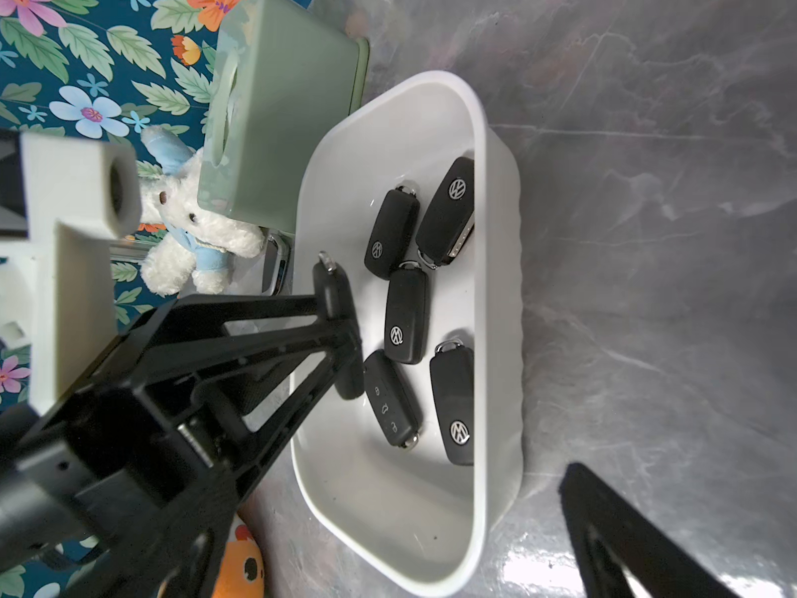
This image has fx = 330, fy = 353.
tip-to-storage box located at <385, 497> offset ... Left by 0.1cm / down by 12.9cm / forward by 8.2cm.
